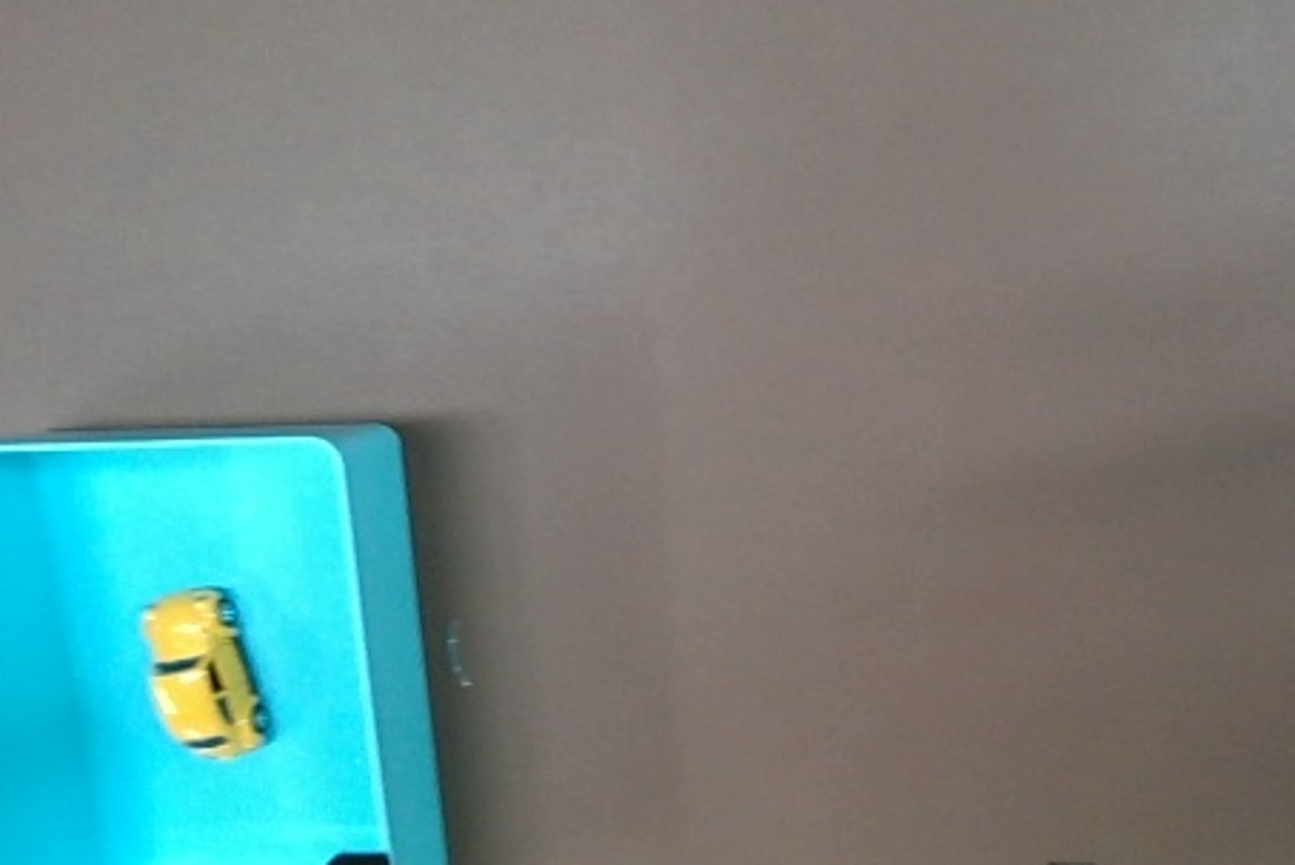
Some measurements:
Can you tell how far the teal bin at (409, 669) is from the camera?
63.6 cm.

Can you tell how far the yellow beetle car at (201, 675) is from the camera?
64.0 cm.

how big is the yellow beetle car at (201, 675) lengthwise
10.2 cm.

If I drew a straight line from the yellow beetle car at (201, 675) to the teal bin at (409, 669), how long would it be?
12.4 cm.

